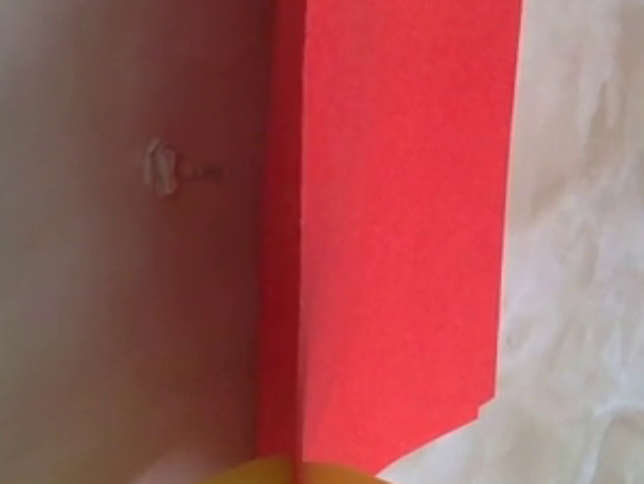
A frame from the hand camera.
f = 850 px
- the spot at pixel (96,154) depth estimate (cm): 8.7
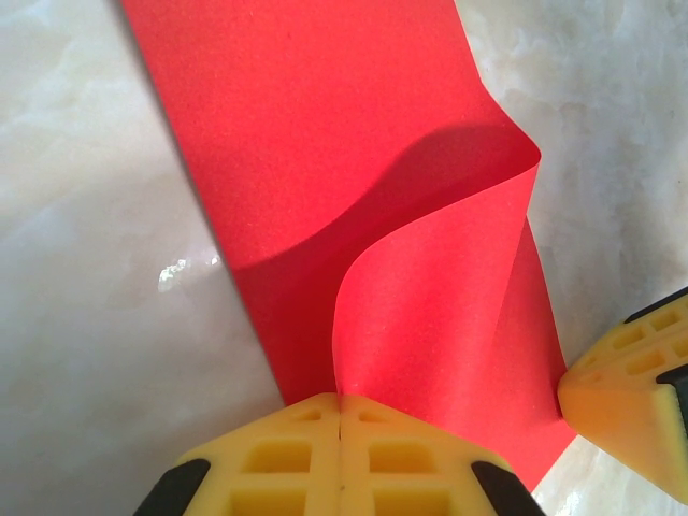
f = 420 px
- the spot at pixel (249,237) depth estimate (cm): 8.8
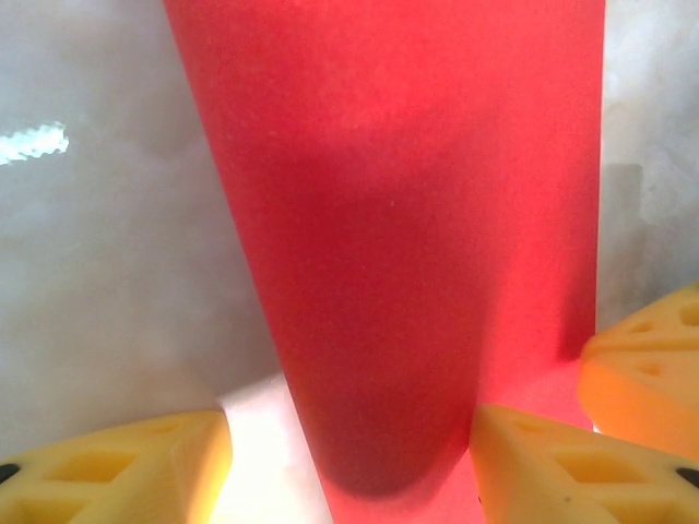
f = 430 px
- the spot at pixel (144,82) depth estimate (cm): 6.3
